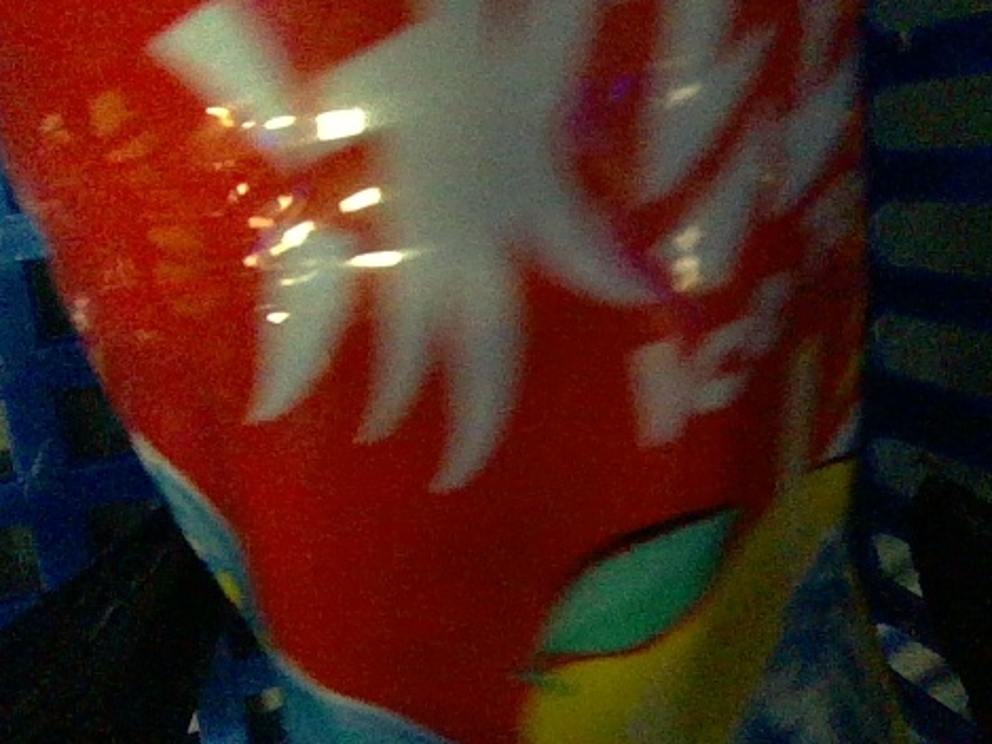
Before approaching the drink at [453, 222], how far must I move horizontally and vertically to be lined up?
0.01 meters to the left and 0.04 meters up.
